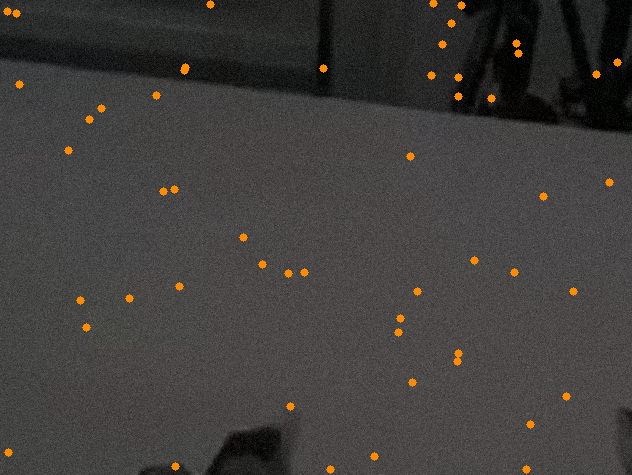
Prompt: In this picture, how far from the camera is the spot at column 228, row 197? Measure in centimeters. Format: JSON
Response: {"answer_cm": 49.3}

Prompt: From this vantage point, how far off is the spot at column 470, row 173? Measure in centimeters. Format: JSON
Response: {"answer_cm": 54.8}

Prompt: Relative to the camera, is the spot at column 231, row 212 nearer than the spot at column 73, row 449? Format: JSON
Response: {"answer": false}

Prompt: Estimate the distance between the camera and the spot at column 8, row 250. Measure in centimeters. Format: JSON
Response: {"answer_cm": 42.3}

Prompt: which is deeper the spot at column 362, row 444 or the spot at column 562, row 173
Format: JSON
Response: {"answer": "spot at column 562, row 173"}

